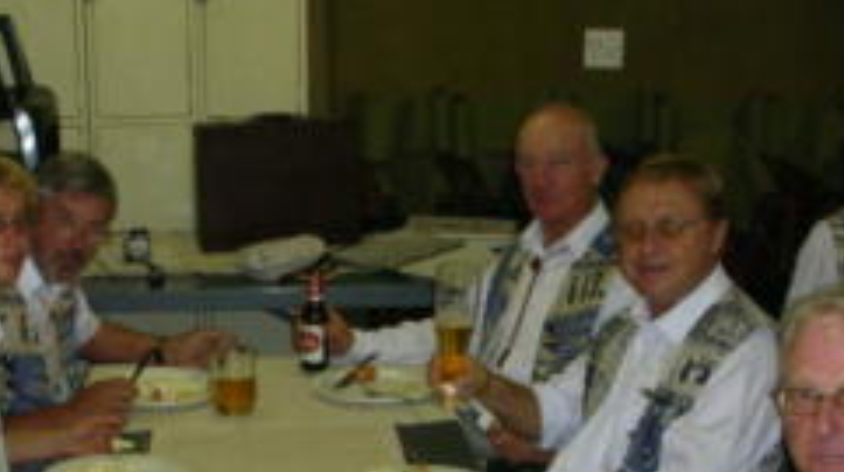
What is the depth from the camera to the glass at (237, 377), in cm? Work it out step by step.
Edges: (234, 347), (234, 416)
Physical size parallel to the image plane ≈ 13.7 cm
Size in the image = 416 − 347 = 69 px
Focal length ≈ 1770 px
Distance from the camera = focal length × physical size ÷ size in the image = 1770 × 13.7 ÷ 69 = 351.4 cm
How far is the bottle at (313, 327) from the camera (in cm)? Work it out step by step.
Edges: (313, 270), (313, 373)
Physical size parallel to the image plane ≈ 21.7 cm
Size in the image = 373 − 270 = 103 px
Distance from the camera = focal length × physical size ÷ size in the image = 1770 × 21.7 ÷ 103 = 372.9 cm
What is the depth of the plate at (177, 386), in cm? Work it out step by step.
Edges: (134, 389), (210, 389)
Physical size parallel to the image plane ≈ 15.3 cm
Size in the image = 210 − 134 = 76 px
Distance from the camera = focal length × physical size ÷ size in the image = 1770 × 15.3 ÷ 76 = 356.3 cm
